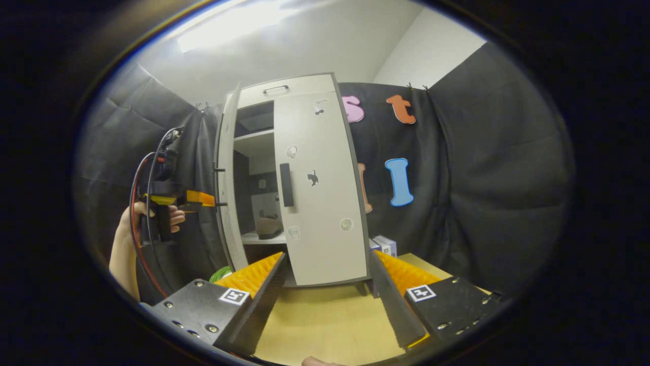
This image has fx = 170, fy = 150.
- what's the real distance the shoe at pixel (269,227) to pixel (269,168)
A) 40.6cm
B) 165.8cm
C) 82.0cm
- A
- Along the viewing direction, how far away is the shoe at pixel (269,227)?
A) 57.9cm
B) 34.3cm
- A
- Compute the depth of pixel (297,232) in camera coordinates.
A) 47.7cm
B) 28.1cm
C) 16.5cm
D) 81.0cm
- A
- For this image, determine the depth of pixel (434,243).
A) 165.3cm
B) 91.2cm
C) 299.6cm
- B
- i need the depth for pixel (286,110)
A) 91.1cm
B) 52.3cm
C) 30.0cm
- B
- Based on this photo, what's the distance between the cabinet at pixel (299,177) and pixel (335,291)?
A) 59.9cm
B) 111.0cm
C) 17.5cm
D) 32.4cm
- A
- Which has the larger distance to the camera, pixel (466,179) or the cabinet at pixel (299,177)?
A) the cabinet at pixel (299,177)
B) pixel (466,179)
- B
